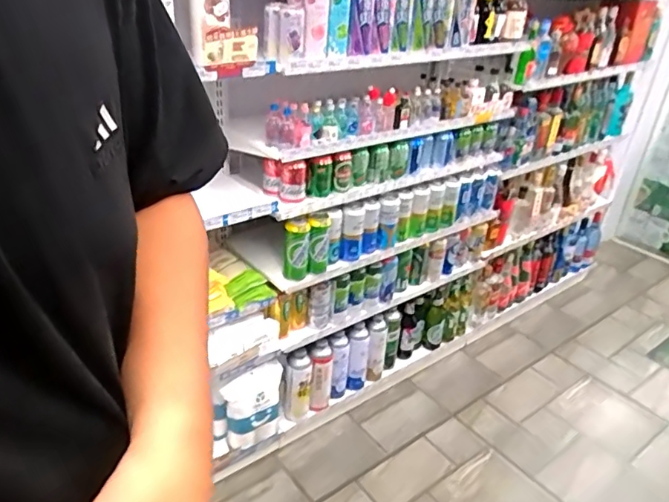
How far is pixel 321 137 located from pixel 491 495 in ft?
3.822

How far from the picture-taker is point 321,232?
4.620ft

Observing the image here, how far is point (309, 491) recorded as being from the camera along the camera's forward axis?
1539 mm

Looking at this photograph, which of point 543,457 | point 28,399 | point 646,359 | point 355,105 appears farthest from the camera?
point 646,359

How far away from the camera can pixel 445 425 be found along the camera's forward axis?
1837 mm

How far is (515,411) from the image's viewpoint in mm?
1909

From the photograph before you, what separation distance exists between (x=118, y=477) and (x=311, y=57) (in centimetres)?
107.9

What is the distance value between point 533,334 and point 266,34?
1760 millimetres

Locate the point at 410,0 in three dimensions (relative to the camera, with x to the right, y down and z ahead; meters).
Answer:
(0.188, -0.623, 1.335)

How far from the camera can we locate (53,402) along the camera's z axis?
26.4 centimetres

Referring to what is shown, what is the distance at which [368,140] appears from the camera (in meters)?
1.406

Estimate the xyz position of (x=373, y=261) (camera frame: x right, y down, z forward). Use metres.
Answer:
(0.115, 0.032, 1.610)

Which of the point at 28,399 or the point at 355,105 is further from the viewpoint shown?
the point at 355,105

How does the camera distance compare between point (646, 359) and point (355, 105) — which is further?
point (646, 359)

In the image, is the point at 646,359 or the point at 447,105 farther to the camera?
the point at 646,359

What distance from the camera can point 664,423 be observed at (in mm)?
1948

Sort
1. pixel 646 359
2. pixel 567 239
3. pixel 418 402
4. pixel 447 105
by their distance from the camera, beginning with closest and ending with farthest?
pixel 447 105 → pixel 418 402 → pixel 646 359 → pixel 567 239

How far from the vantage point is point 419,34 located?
1393 mm

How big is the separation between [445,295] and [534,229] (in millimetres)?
497

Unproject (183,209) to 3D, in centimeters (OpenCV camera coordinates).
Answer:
(-12.4, -3.5, 42.9)

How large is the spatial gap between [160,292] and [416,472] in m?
1.521

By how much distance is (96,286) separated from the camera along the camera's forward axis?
0.266 m

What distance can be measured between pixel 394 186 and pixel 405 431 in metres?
0.849
